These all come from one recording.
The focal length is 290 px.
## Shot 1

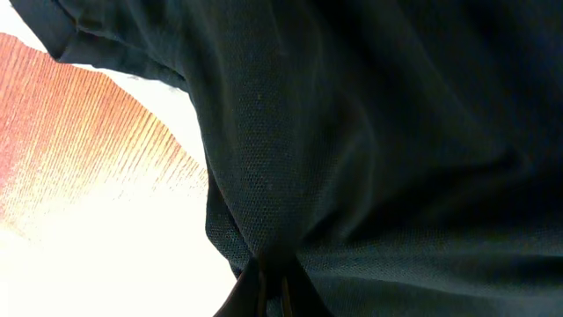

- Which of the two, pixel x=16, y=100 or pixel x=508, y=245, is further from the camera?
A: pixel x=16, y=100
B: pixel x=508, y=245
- A
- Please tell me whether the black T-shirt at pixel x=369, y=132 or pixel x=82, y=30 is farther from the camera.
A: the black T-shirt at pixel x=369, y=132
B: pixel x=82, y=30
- B
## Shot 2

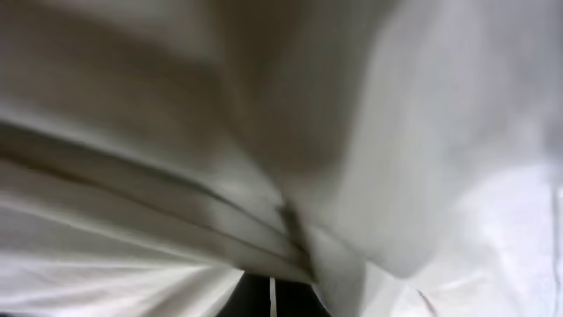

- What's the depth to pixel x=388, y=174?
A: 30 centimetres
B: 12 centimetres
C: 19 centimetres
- B
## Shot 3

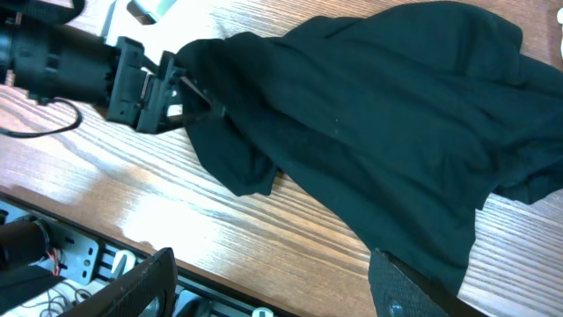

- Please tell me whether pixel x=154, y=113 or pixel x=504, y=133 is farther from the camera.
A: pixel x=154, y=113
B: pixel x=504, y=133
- B
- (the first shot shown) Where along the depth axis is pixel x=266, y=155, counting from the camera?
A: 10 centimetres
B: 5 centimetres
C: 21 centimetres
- A
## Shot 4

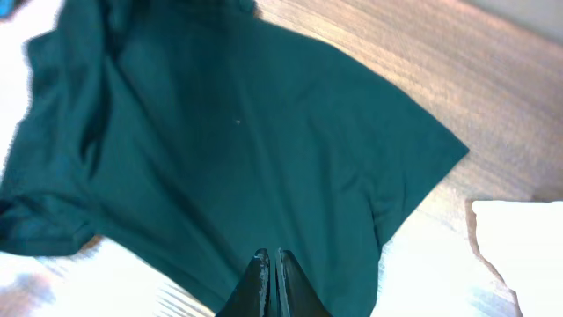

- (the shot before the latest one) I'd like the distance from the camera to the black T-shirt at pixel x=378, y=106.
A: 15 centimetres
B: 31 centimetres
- B
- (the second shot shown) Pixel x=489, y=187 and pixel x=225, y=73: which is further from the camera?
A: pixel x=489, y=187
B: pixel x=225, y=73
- A
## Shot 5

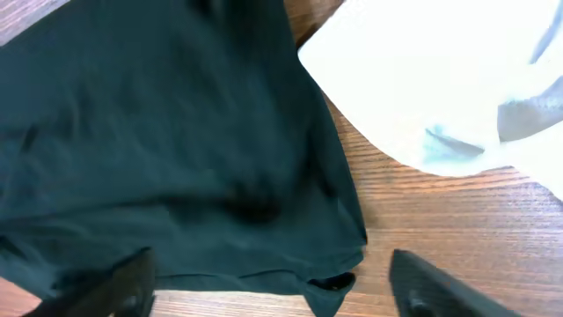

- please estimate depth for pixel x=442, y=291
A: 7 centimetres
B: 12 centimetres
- A
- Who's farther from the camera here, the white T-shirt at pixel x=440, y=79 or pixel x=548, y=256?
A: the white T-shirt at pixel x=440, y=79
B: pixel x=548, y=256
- B
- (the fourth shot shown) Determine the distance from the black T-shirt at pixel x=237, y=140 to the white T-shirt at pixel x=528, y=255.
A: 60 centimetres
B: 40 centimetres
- B
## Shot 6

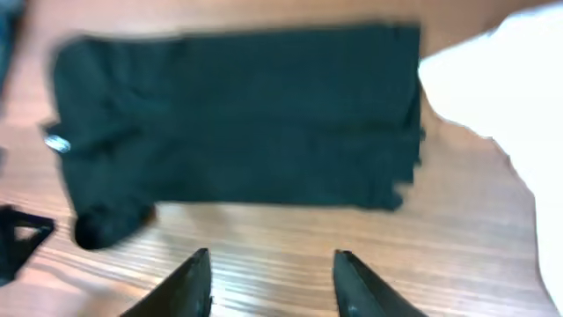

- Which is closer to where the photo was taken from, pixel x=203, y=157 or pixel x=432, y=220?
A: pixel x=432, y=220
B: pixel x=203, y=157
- A
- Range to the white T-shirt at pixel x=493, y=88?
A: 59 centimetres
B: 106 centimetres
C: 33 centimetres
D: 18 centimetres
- C
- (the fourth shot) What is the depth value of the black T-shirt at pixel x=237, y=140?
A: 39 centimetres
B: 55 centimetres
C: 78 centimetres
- A
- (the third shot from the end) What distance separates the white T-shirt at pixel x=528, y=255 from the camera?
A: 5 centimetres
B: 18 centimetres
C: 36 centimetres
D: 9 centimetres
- C
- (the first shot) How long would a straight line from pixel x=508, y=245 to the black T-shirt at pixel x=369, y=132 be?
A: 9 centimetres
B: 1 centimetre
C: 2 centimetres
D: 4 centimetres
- A
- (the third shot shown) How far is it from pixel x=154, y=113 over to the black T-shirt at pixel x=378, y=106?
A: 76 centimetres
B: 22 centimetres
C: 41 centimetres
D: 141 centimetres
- B
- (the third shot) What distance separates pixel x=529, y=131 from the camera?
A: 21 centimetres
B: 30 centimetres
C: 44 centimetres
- B
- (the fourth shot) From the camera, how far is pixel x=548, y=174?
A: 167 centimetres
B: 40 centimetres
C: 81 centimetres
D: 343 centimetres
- B
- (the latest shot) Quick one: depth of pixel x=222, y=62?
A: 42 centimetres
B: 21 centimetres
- A
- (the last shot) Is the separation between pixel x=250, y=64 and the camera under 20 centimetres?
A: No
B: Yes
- A
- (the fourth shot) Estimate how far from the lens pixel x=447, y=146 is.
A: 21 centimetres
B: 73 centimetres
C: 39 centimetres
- C
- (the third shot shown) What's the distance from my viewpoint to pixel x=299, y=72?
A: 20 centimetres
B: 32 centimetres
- B
